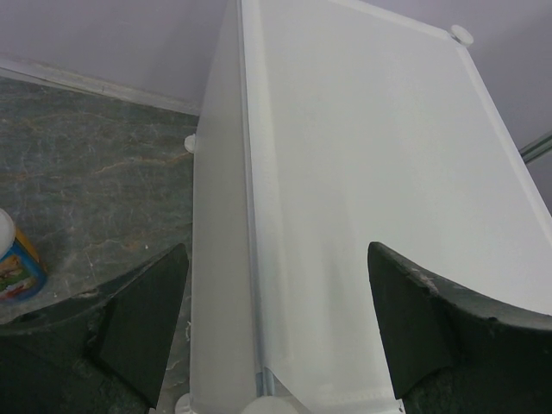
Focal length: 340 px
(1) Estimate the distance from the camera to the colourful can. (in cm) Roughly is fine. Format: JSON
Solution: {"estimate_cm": 35}
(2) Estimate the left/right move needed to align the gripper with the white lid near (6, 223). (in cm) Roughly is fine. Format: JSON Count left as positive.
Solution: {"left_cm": 25}
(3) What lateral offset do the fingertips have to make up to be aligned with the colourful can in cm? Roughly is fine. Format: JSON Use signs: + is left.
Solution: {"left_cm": 27}
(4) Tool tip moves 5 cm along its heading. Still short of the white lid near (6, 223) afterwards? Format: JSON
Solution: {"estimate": true}
